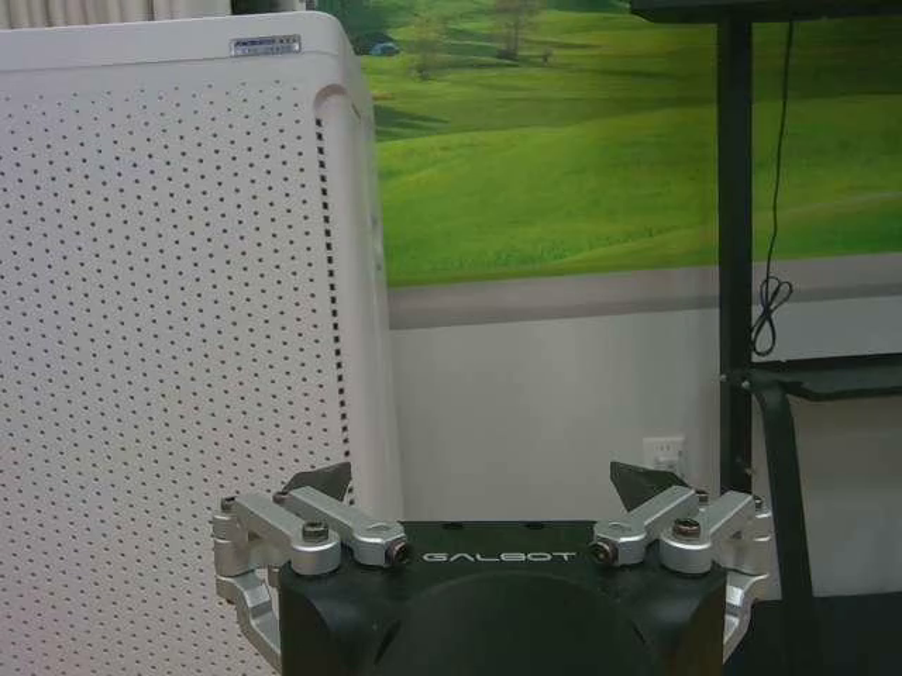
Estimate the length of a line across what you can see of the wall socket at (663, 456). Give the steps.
Actual span ≈ 8.1 cm
Edges: (643, 456), (684, 456)
Span in the image = 684 - 643 = 41 px
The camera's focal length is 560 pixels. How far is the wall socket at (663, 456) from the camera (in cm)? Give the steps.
Depth = focal length · actual span / span in the image = 560 · 8.1 / 41 = 110.6 cm
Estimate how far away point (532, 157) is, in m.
1.063
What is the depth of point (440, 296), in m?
1.105
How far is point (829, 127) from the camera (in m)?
1.044
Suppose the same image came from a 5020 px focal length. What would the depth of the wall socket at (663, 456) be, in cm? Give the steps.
Depth = focal length · actual span / span in the image = 5020 · 8.1 / 41 = 991.8 cm
